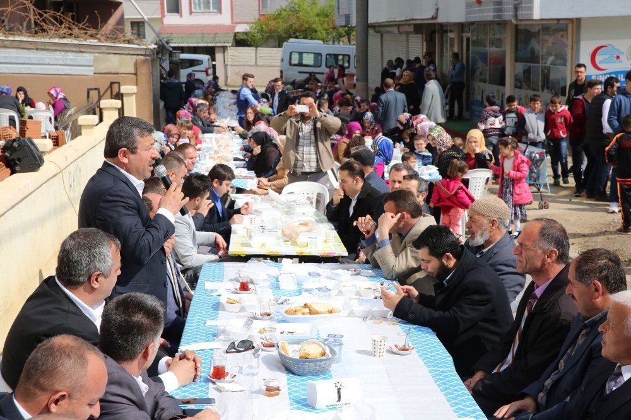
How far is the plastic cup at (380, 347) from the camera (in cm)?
389.6
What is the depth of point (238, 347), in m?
3.95
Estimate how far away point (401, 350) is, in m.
3.96
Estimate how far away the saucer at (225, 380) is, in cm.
360.0
